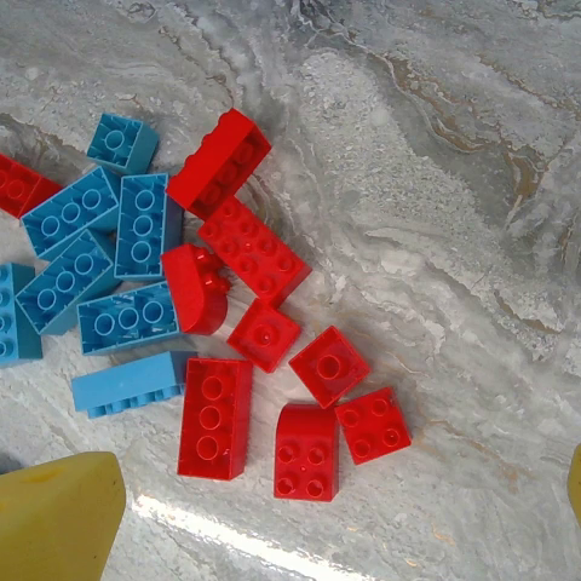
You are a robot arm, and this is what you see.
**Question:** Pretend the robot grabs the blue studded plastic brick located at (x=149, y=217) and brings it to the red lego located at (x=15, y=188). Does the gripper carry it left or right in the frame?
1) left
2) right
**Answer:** 1

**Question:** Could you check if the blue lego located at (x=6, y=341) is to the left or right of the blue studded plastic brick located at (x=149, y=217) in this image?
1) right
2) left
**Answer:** 2

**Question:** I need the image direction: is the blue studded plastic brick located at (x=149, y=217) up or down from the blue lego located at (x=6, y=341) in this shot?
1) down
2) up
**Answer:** 2

